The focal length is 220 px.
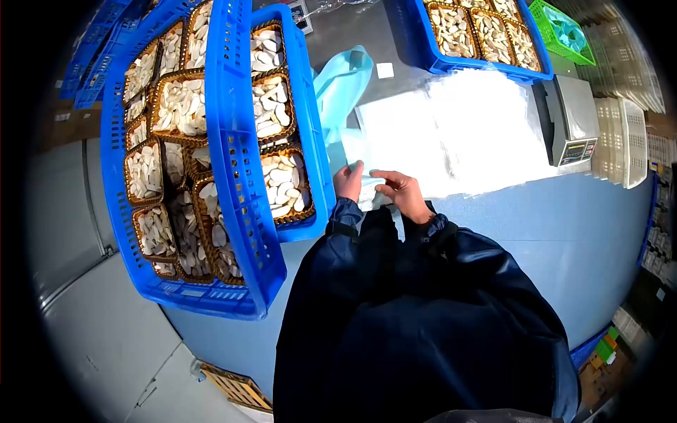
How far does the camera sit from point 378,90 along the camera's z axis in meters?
0.500

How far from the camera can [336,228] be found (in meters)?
0.395

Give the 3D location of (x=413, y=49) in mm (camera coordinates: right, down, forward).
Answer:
(158, -435, 445)

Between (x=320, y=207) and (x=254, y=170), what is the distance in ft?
0.365

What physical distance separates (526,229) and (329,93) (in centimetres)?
166.0

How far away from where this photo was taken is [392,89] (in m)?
0.494

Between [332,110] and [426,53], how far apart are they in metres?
0.307

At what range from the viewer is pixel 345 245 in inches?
15.01

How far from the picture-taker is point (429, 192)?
0.530 meters

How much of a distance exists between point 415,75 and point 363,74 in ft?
0.450

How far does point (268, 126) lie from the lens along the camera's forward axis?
29.7 cm

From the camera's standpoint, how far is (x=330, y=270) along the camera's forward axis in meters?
0.336

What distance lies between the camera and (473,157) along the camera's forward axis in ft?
1.614

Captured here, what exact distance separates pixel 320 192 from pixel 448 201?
1.186 metres

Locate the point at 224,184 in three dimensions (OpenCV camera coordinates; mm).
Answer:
(-137, -28, 197)

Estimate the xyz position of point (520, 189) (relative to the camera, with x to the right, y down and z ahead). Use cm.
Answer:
(111.0, -14.7, 114.1)

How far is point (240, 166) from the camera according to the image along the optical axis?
9.81 inches

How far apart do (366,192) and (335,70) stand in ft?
1.049
